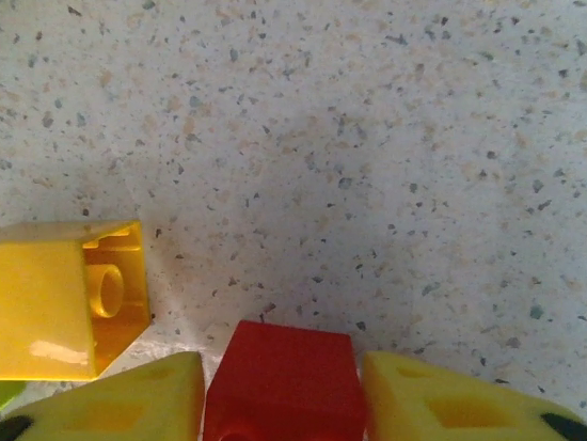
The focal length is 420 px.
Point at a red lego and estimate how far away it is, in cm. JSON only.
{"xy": [285, 369], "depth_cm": 9.2}
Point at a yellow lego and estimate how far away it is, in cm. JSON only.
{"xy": [28, 299], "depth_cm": 8.9}
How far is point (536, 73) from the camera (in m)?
0.103
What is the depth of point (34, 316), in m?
0.090
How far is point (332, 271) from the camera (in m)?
0.115
